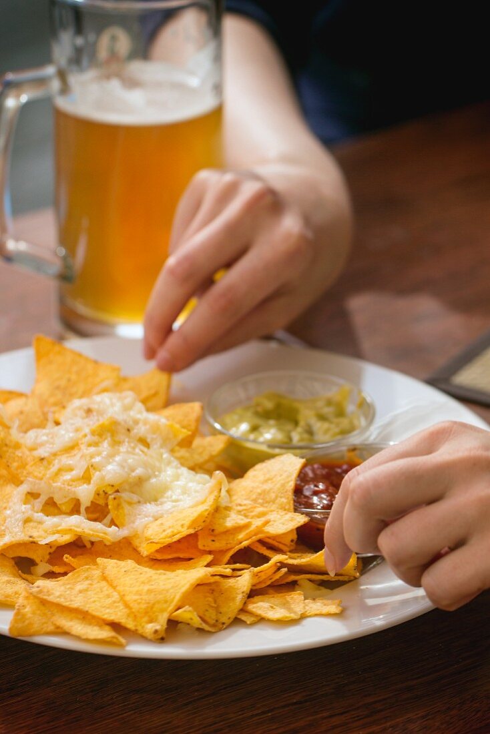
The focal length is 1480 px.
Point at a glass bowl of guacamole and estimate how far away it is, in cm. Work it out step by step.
Position in the image: (287, 414)
Edge pixels: (207, 420), (374, 406)
Apparent size = √((374 - 207)² + (420 - 406)²) = 168 px
Real size ≈ 7.7 cm
Distance from the camera = focal length · real size / apparent size = 1480 · 7.7 / 168 = 67.8 cm
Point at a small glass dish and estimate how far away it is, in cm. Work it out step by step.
Position in the image: (290, 389)
Edge pixels: (206, 418), (372, 402)
Apparent size = √((372 - 206)² + (418 - 402)²) = 167 px
Real size ≈ 7.9 cm
Distance from the camera = focal length · real size / apparent size = 1480 · 7.9 / 167 = 70.0 cm
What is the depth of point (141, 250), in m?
0.753
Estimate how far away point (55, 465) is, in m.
0.601
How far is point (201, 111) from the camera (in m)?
0.752
